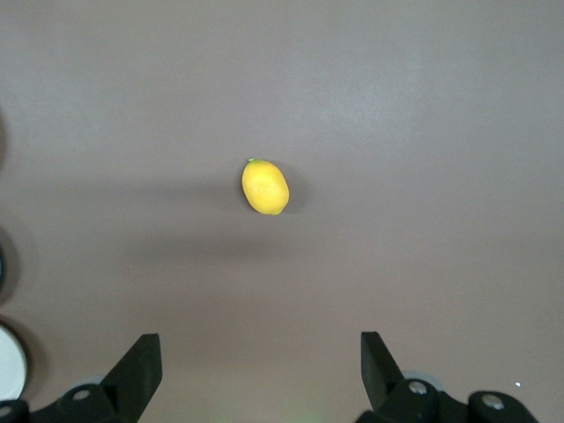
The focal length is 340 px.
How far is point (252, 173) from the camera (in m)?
0.518
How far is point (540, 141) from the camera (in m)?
0.536
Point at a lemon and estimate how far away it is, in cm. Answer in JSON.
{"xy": [264, 188], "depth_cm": 51.3}
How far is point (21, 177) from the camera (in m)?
0.562
